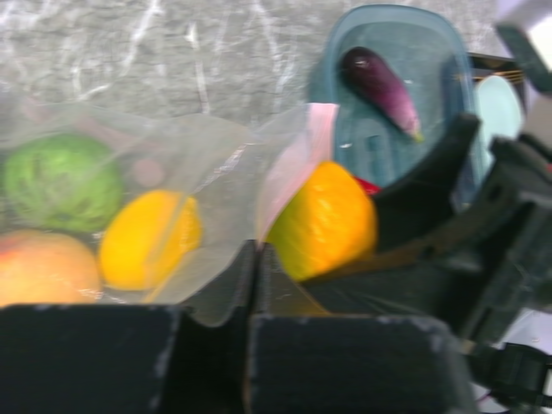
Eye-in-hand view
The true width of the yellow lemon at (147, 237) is 57 millimeters.
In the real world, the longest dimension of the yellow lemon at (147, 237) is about 87 millimeters.
